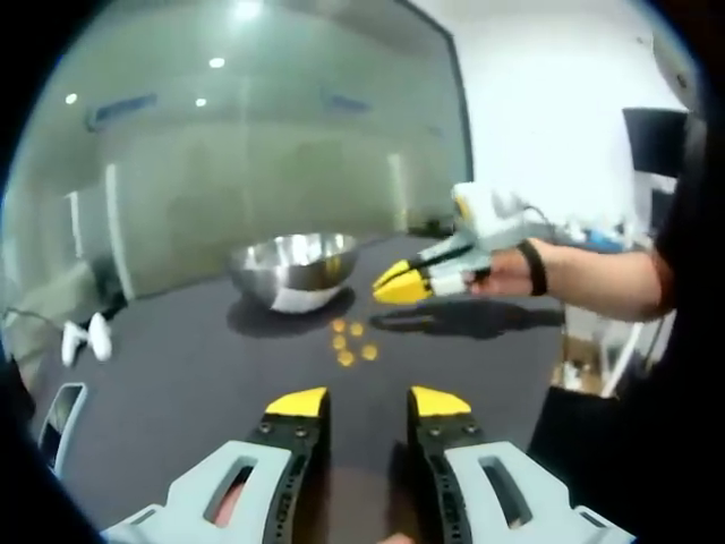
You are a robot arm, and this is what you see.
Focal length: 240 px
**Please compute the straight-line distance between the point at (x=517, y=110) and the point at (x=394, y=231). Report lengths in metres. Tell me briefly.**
Around 1.148 m.

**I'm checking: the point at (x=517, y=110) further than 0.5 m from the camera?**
Yes

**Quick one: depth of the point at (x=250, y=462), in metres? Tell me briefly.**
Roughly 0.053 m.

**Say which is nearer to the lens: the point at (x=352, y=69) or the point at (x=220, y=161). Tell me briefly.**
The point at (x=220, y=161) is the nearer one.

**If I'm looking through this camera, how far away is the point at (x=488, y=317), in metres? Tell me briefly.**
Approximately 0.285 m.

